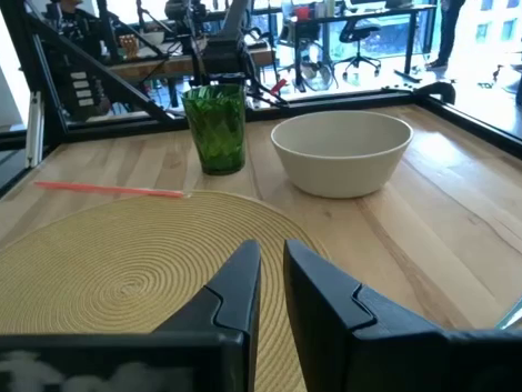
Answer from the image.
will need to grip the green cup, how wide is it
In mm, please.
70 millimetres.

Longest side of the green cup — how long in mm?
126 millimetres.

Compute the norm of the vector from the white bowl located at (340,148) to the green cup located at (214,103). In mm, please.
188 millimetres.

